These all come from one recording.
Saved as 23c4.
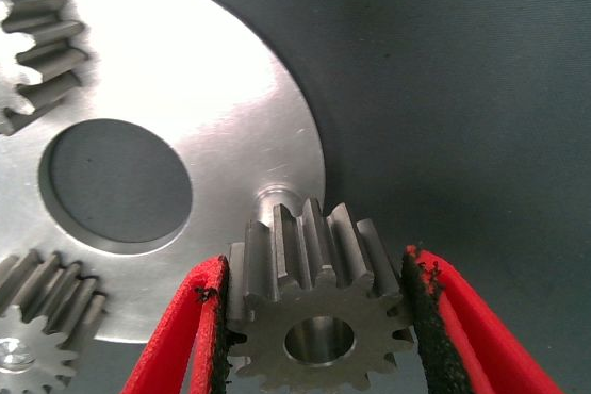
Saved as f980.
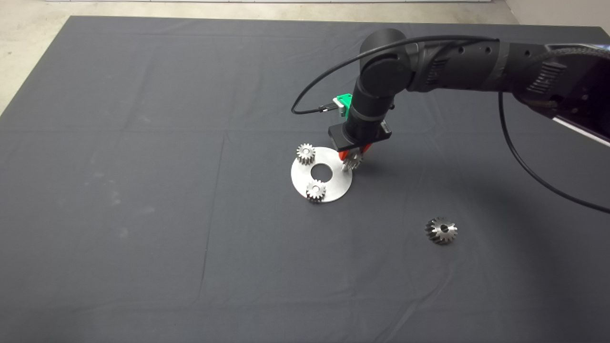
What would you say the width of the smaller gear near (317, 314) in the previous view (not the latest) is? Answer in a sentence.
The smaller gear near (317, 314) in the previous view (not the latest) is roughly 3.5 cm across.
